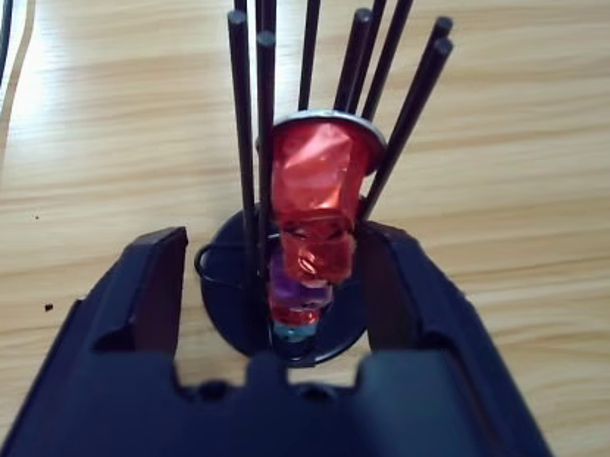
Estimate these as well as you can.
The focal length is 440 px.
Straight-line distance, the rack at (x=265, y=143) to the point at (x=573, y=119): 33.3cm.
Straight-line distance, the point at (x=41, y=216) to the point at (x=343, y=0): 30.4cm.
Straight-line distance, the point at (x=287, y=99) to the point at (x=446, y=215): 14.4cm.
